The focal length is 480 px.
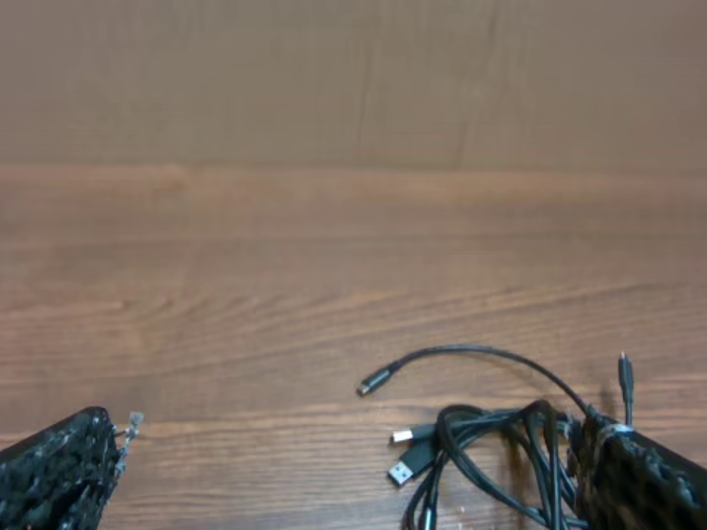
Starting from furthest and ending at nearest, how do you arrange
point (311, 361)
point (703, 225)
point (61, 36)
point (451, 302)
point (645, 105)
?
point (645, 105) → point (703, 225) → point (61, 36) → point (451, 302) → point (311, 361)

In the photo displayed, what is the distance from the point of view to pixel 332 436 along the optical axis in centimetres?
32.7

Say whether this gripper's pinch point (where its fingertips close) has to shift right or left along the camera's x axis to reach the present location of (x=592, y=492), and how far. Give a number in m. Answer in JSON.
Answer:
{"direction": "right", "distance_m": 0.047}

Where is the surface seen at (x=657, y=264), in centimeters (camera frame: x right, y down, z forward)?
(34.5, -0.1, 54.0)

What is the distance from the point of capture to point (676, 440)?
0.355m

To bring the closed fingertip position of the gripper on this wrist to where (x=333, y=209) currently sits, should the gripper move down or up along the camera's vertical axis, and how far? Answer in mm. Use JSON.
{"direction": "up", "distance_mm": 98}

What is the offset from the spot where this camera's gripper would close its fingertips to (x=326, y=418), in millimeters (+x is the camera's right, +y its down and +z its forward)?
(-18, 75, 243)

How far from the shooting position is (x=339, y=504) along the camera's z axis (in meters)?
0.292

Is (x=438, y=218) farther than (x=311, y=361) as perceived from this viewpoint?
Yes

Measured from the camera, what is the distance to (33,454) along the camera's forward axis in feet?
0.238

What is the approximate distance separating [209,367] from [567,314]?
328 millimetres

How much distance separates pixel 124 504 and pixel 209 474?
50 millimetres

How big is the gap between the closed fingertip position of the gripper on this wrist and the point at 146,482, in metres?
0.251

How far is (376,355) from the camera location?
389 mm

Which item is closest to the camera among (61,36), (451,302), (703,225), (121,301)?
(121,301)

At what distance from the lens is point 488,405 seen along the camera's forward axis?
36.1 centimetres

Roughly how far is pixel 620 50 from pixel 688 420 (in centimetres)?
47.6

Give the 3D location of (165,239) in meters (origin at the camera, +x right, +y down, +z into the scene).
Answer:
(-0.189, -0.026, 0.479)

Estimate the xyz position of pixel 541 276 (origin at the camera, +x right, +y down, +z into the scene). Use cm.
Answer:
(19.5, 1.1, 49.8)

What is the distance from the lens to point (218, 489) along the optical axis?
29.1 cm

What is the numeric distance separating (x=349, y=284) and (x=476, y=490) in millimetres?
211

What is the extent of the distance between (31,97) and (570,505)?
0.644m

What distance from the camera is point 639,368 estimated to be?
1.344 ft

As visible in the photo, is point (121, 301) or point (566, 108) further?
point (566, 108)

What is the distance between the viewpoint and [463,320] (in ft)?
1.422

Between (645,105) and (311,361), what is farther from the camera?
(645,105)

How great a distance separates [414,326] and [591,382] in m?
0.151
